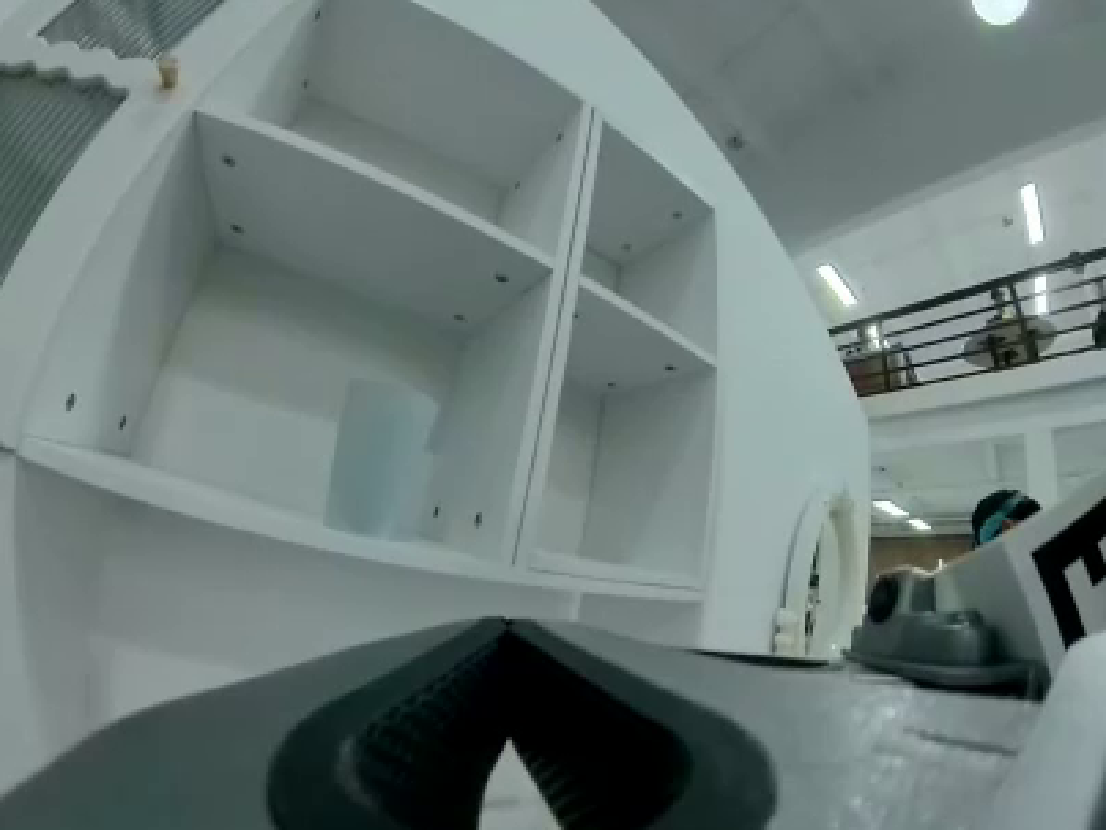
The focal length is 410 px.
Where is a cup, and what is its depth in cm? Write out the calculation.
Pixel: (381, 458)
Edges: (336, 451), (428, 466)
Size in the image = √((428 − 336)² + (466 − 451)²) = 93 px
Actual size ≈ 7.6 cm
Distance = focal length × actual size ÷ size in the image = 410 × 7.6 ÷ 93 = 33.5 cm
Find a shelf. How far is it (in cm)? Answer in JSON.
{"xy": [242, 510], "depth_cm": 25.5}
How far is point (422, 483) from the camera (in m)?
0.559
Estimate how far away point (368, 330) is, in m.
0.550
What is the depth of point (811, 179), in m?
3.482
